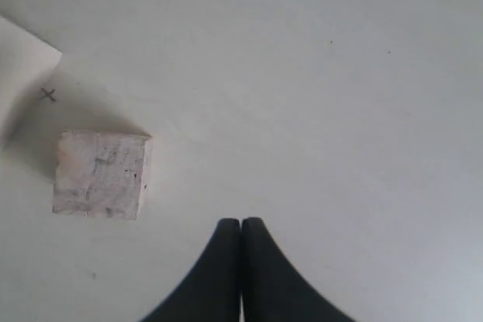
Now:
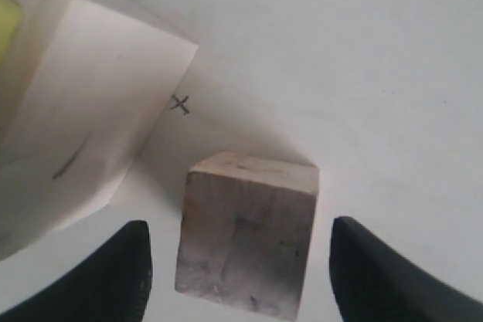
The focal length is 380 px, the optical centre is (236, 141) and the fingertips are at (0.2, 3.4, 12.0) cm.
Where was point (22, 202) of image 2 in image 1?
out of view
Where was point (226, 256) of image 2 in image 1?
[89, 184]
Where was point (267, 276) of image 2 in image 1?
[117, 192]
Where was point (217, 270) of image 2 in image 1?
[83, 194]
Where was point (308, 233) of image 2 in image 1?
[142, 161]
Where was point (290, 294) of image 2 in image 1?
[132, 202]
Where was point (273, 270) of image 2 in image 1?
[120, 189]
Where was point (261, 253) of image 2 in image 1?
[112, 179]
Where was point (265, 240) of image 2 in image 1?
[114, 170]
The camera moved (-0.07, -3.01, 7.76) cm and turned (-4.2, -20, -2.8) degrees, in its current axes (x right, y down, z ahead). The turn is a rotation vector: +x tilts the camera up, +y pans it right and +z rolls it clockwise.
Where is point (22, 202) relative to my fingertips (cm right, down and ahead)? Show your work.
In image 1: out of view, so can't triangulate
Estimated depth: about 10.5 cm
Right of the camera = (x - centre x) * depth / focal length = (22 - 236) * 10.5 / 380 = -5.9 cm
Down from the camera = (y - centre y) * depth / focal length = (202 - 141) * 10.5 / 380 = 1.7 cm
From the fingertips = (right, down, depth) - fingertips = (-5.9, 1.7, 10.5) - (0.2, 3.4, 12.0) = (-6.1, -1.7, -1.5) cm
Would closing now pinch that exact spot? no
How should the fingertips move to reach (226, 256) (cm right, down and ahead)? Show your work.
In image 1: (89, 184)
Lens distortion: small
Corrected for the turn = (89, 184) rotated by (4.2, 20, 2.8) degrees = (228, 150)
Disparity in y = 150 - 256 = -106 px
Pixels from centre = 150 - 141 = 9 px
Depth = (focal length * move down - pixels from centre * move ahead) / disparity = (380 * (-3.01) - 9 * 7.76) / (-106) = (-1143.8 - 69.84) / (-106) = -1213.64 / (-106) = 11.4 cm
Right of the camera = (x - centre x) * depth / focal length = (226 - 236) * 11.4 / 380 = -0.3 cm
Down from the camera = (y - centre y) * depth / focal length = (256 - 141) * 11.4 / 380 = 3.5 cm
From the fingertips = (right, down, depth) - fingertips = (-0.3, 3.5, 11.4) - (0.2, 3.4, 12.0) = (-0.5, 0.1, -0.6) cm
Would closing now pinch that exact spot? yes
